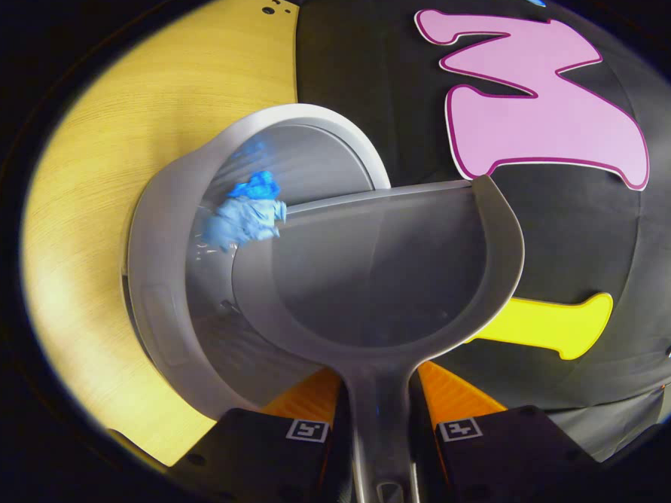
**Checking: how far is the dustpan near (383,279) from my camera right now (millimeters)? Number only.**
166

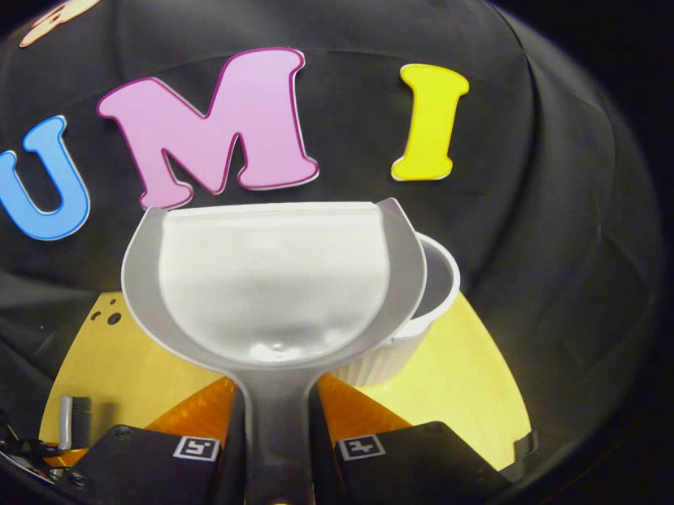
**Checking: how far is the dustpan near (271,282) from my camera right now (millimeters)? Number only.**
167

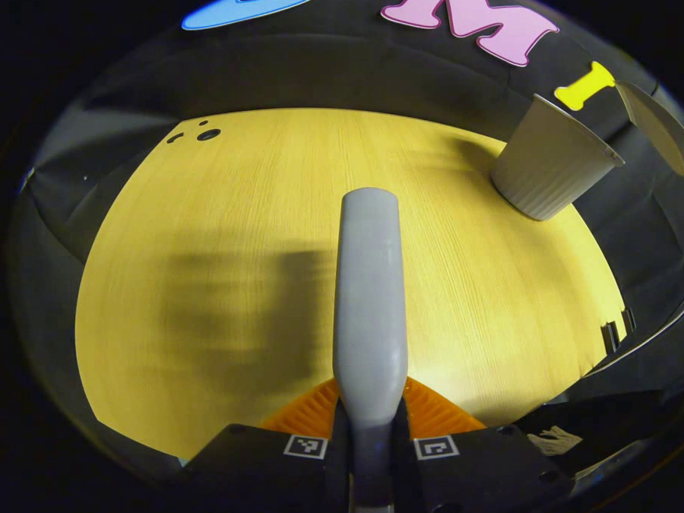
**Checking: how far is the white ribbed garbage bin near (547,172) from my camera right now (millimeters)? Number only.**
292

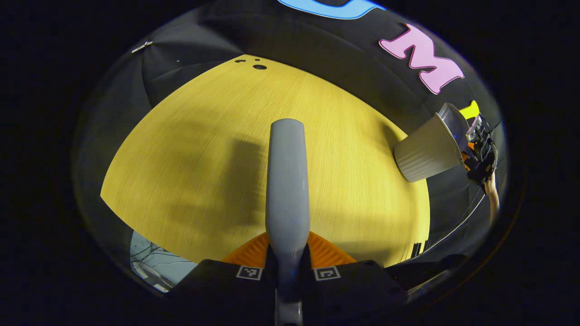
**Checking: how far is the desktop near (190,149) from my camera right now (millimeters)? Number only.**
216

